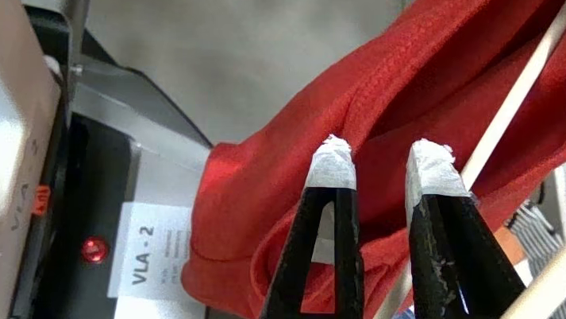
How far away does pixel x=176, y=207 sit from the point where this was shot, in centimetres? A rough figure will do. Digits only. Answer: 57
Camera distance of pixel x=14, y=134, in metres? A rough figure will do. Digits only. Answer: 0.32
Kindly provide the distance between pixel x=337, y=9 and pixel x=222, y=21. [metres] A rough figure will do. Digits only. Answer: 0.23
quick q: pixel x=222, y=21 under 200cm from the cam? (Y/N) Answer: Y
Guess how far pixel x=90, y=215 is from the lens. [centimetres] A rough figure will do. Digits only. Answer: 55
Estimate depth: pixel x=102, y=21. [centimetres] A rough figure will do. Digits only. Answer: 88
